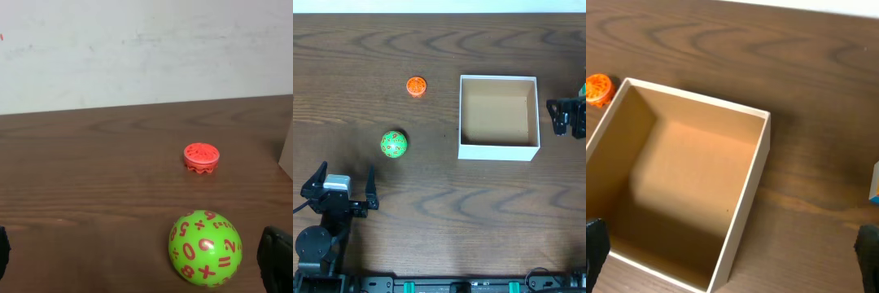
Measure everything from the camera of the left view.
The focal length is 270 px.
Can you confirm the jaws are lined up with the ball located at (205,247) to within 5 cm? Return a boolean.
False
